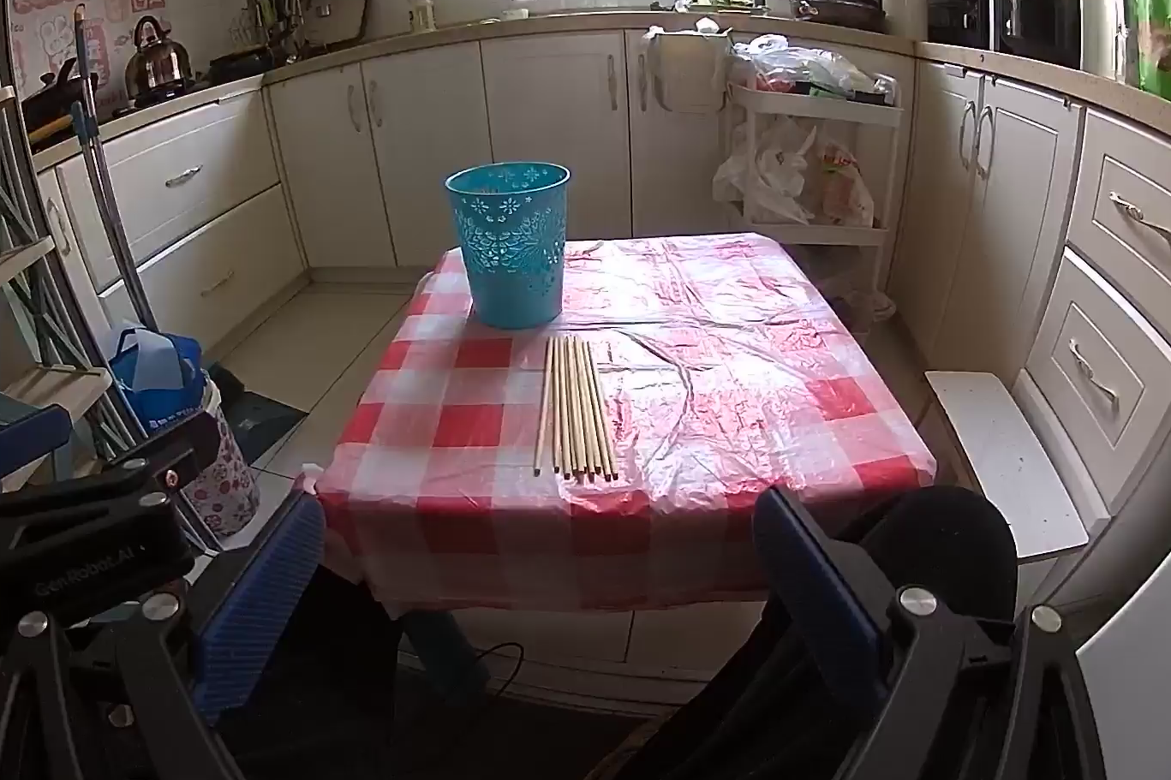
A person stands in front of the camera, facing it. Which of their hands, left or right, is farther from the kettle at [157, 70]? Format: JSON
=> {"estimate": "left"}
If the camera pans right, does the kettle at [157, 70] leave the frame earlier or later than whatever is at the centre right now? Format: JSON
=> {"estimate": "earlier"}
